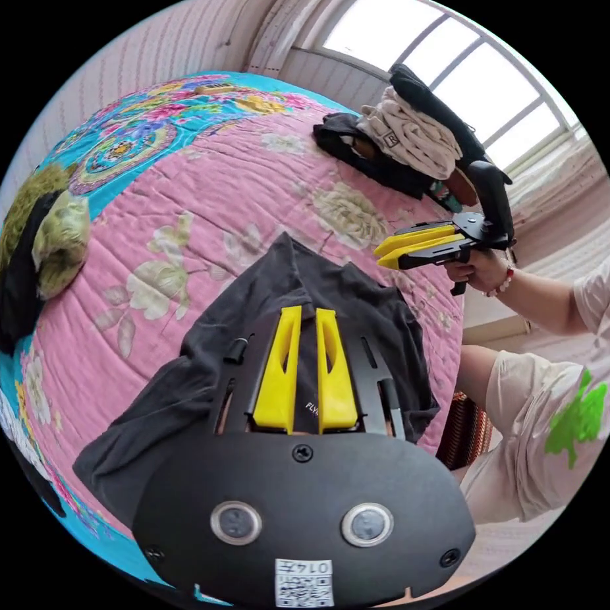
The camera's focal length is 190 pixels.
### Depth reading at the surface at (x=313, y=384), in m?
around 0.223 m

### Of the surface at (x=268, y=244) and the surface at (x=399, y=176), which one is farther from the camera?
the surface at (x=399, y=176)

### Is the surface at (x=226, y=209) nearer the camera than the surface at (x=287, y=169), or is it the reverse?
the surface at (x=226, y=209)

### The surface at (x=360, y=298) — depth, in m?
around 0.299 m

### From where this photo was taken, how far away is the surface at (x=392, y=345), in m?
around 0.287 m

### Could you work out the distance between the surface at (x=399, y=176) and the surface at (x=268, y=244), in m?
around 0.483 m

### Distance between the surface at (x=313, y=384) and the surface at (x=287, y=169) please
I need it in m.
around 0.401 m

